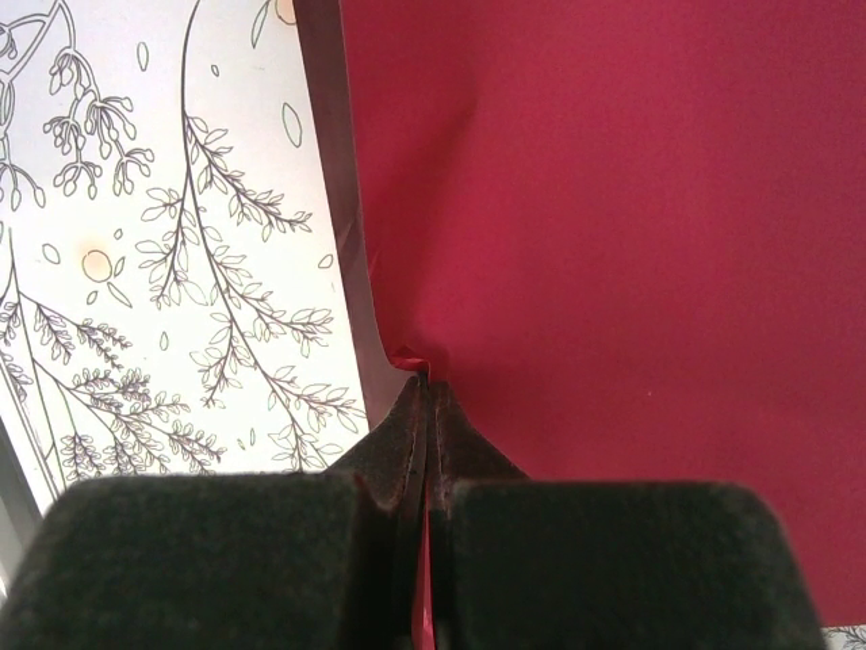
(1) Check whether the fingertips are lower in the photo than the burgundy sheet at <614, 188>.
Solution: yes
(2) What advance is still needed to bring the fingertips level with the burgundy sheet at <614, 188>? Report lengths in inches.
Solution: about 1.2 in
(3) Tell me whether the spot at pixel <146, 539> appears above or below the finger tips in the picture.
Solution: below
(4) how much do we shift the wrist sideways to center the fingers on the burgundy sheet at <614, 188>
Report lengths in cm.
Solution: right 4.7 cm
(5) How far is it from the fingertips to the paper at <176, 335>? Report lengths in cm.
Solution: about 7.5 cm
